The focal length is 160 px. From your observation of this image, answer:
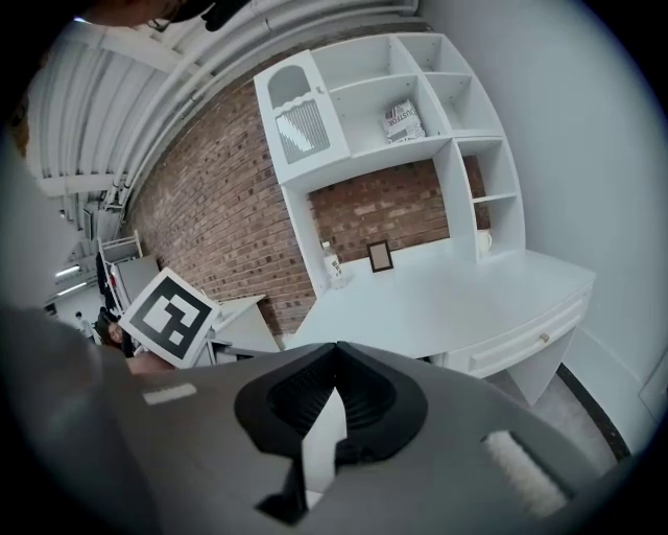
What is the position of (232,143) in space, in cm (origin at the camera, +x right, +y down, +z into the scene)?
(-74.6, -87.4, 85.3)

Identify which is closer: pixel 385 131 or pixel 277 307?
pixel 385 131

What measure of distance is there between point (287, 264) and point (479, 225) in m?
1.22

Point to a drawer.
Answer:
[521,343]

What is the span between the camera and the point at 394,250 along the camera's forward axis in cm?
86.4

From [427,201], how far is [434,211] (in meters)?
0.07

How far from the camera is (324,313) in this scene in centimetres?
54.8

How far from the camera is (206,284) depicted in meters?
1.24

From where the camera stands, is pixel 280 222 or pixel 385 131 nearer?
pixel 385 131

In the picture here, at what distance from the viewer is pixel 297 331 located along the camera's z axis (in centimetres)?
47.5

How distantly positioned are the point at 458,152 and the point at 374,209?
48.9 centimetres

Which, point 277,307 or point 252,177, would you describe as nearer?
point 252,177

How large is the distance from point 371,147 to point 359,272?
648 mm

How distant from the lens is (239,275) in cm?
112.1

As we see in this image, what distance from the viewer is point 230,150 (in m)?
0.87

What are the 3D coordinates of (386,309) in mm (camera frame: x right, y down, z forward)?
(159, 141, 459)

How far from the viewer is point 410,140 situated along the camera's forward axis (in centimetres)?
45.2

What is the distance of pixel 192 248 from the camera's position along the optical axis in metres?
1.17
